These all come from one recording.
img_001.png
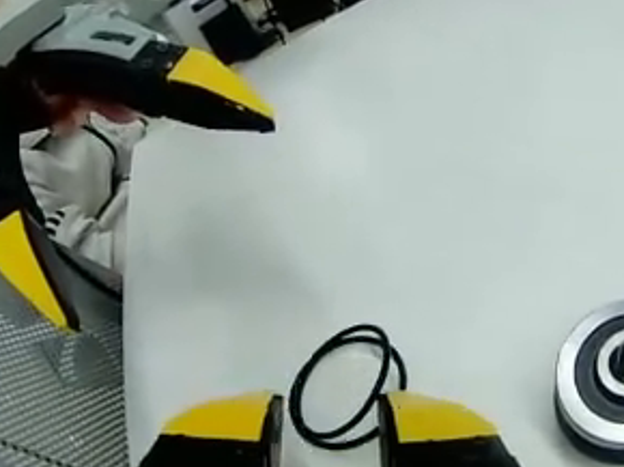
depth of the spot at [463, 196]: 8 in
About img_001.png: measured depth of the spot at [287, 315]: 8 in
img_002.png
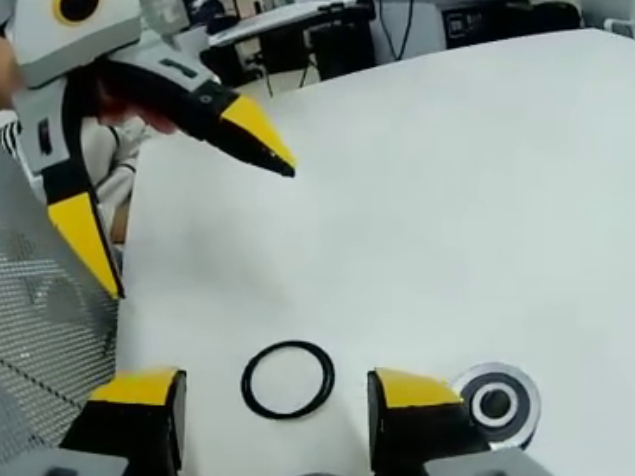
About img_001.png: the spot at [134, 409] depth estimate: 7 in
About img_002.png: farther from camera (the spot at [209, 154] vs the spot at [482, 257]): the spot at [209, 154]
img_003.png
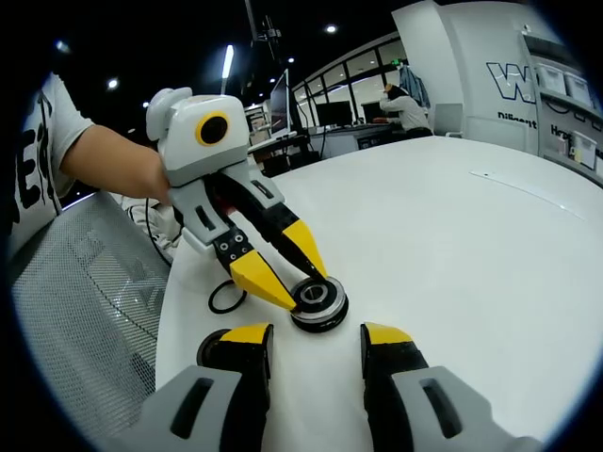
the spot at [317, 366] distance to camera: 4 in
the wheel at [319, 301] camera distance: 5 in
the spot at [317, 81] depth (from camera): 147 in
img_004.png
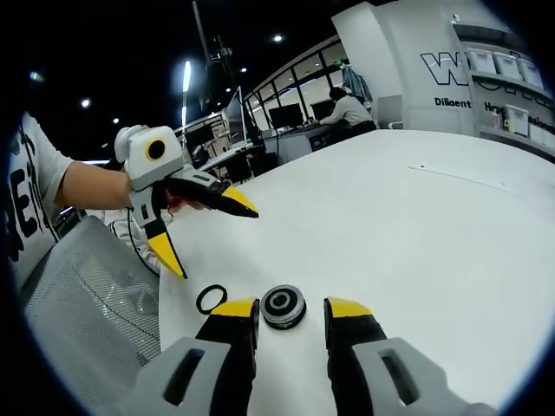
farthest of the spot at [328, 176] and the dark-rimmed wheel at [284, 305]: the spot at [328, 176]
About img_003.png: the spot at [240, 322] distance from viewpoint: 6 in
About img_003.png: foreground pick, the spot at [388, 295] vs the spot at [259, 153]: the spot at [388, 295]
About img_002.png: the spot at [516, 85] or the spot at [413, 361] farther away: the spot at [516, 85]
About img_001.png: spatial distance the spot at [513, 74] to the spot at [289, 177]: 6 in
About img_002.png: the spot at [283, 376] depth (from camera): 7 in
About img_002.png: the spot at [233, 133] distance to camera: 7 in
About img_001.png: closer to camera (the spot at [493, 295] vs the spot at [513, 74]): the spot at [493, 295]
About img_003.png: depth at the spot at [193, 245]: 5 in
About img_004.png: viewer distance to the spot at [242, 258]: 10 in
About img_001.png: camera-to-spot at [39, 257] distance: 5 in
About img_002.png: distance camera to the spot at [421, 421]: 3 in
